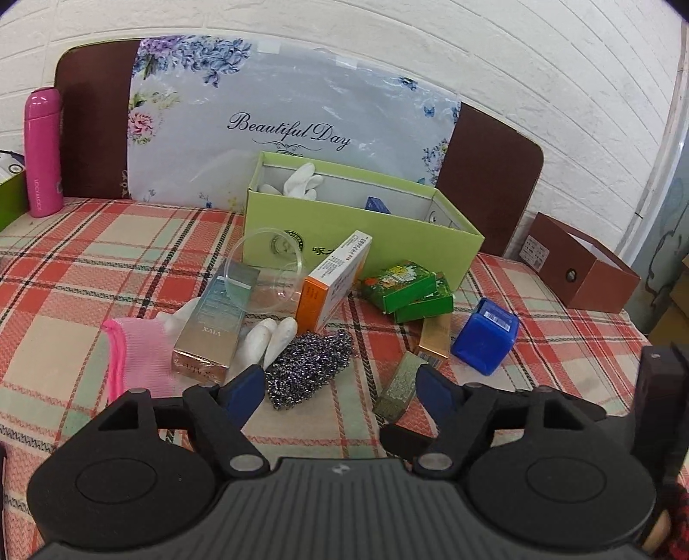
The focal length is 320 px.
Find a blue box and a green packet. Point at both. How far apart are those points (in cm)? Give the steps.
Blue box: pixel (486, 339), depth ≈ 29.2 cm
Green packet: pixel (405, 282), depth ≈ 31.6 cm
Difference in the image plane ≈ 9.8 cm
Depth difference = 31.6 − 29.2 = 2.4 cm
Total distance = √(difference in the image plane² + depth difference²) = √(9.8² + 2.4²) = 10.1 cm
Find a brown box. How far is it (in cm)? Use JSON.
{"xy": [585, 275], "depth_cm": 44.0}
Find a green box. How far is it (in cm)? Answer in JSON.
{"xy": [424, 230], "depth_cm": 34.1}
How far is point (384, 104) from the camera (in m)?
0.396
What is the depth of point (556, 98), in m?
0.419
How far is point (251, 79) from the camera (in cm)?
34.6
